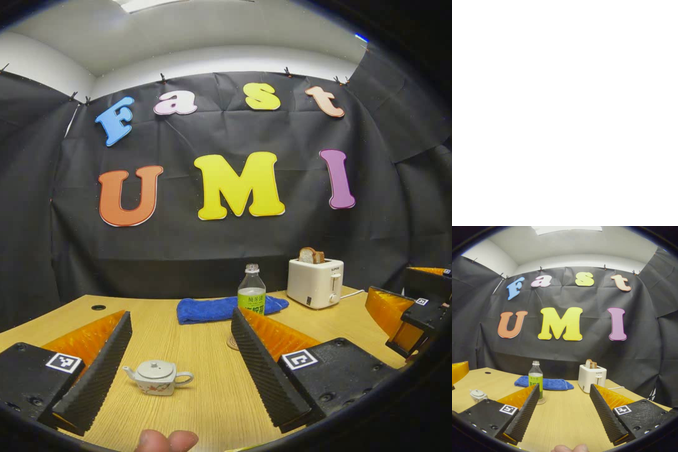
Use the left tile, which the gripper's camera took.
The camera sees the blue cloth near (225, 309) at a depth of fifty-five centimetres.
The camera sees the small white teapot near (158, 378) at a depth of eighteen centimetres.
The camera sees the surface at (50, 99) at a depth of sixty-one centimetres.
